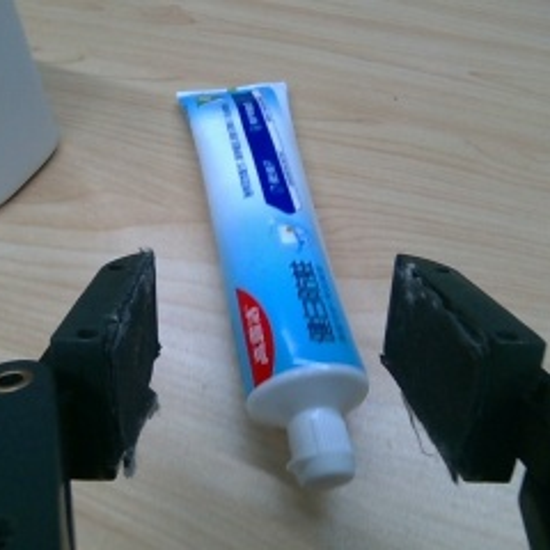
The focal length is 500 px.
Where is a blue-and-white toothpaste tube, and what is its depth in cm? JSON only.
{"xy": [305, 383], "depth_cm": 13.9}
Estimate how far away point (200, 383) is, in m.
0.177
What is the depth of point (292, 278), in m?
0.159
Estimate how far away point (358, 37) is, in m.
0.306
